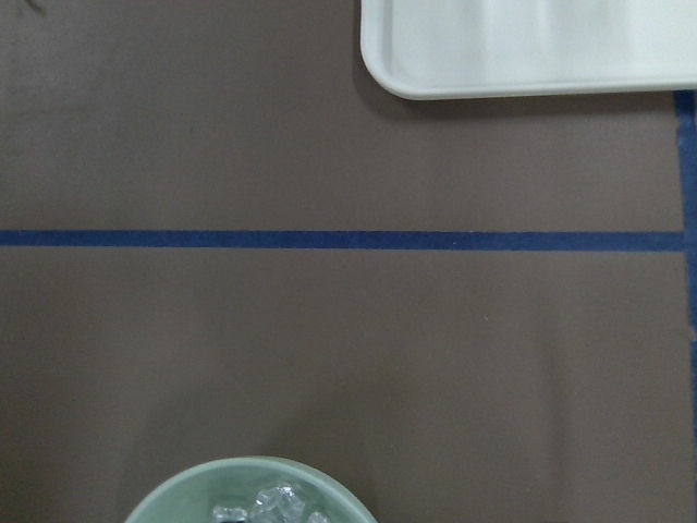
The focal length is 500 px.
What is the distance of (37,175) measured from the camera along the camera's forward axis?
30.9cm

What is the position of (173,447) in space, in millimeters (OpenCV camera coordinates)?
(-96, 102, 273)

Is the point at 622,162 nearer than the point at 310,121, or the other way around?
the point at 622,162

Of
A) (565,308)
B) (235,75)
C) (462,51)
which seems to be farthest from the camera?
(235,75)

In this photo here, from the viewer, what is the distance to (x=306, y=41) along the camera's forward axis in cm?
28.9

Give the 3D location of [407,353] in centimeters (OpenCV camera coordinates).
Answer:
(3.0, 4.8, 25.8)

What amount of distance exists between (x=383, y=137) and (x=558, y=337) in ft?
0.449

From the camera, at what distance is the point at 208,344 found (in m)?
0.277

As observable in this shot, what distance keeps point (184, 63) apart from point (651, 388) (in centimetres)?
30.7

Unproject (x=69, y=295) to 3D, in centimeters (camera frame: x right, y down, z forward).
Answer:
(-16.5, 2.1, 29.5)

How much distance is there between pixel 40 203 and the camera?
0.306 m

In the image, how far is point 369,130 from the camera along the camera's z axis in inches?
10.90

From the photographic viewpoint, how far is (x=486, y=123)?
266mm

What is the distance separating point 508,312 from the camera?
253 millimetres

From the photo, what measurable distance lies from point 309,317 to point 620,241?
16.1 cm

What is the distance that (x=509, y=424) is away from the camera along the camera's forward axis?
0.807 feet

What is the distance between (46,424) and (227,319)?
12.3cm

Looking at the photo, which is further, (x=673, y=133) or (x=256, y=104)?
(x=256, y=104)

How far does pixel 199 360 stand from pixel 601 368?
0.206 m

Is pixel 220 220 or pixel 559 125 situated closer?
pixel 559 125

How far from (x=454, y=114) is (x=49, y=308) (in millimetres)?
257

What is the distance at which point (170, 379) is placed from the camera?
27.8cm

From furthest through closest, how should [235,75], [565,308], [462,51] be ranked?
1. [235,75]
2. [462,51]
3. [565,308]
